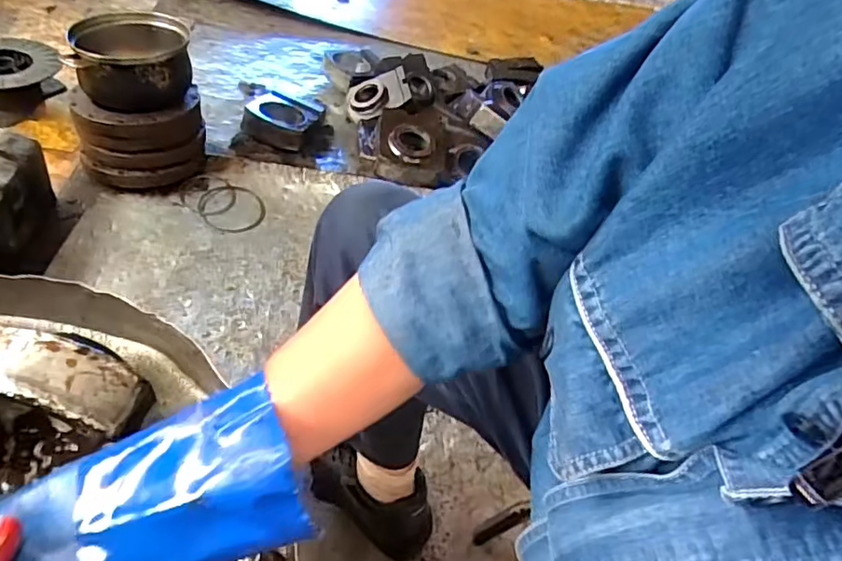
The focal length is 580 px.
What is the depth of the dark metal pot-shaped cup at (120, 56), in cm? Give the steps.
Edge pixels: (64, 61), (191, 61)
Physical size ≈ 25.5 cm
Size in pixels = 191 - 64 = 127 px
Depth = focal length · physical size / size in pixels = 580 · 25.5 / 127 = 116.5 cm
